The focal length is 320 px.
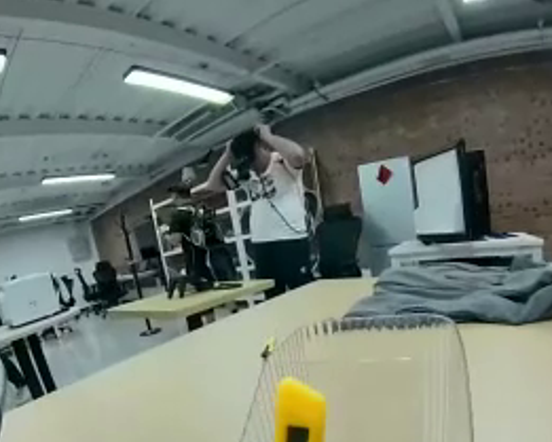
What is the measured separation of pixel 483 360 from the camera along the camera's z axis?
301 millimetres

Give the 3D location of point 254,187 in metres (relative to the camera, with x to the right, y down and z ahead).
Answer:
(-0.137, -0.221, 2.158)

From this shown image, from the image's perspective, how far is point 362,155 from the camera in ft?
13.523

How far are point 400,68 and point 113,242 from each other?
17.028 ft

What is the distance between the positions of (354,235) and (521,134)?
2.094 meters

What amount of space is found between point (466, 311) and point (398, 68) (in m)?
3.588

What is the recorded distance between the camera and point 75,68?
3.006 m

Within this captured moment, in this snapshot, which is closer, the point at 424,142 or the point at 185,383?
the point at 185,383

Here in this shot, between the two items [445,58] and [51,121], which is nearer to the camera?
[445,58]

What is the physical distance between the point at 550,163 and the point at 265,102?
3.407 meters

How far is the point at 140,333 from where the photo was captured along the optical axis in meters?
4.185

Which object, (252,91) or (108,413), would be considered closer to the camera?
(108,413)

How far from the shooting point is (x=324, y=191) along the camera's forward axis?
14.755 feet

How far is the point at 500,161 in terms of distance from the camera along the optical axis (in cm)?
307.7

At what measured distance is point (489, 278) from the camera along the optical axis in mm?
611

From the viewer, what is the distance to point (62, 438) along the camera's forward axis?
28.3 centimetres

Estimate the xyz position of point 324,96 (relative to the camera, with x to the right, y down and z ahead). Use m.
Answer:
(0.566, -1.539, 4.016)

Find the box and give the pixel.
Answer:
(373, 394)
